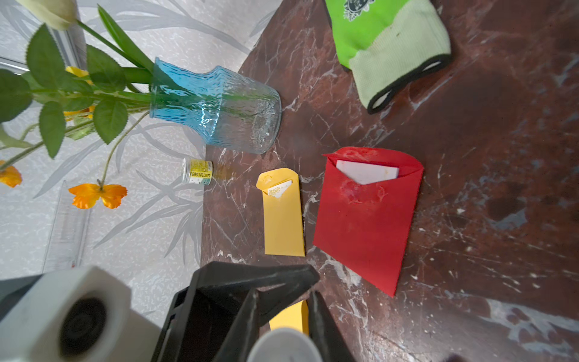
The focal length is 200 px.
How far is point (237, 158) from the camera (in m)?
0.53
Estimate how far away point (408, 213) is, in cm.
17.8
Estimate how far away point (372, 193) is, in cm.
20.5
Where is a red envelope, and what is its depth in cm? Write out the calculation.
Position in the image: (366, 220)
Edges: (349, 268), (377, 148)
Size in pixels = sqrt((377 - 349)**2 + (268 - 148)**2) = 123 px
Real size ~ 12.3 cm
Distance = focal length * real size / size in pixels = 200 * 12.3 / 123 = 20.0 cm
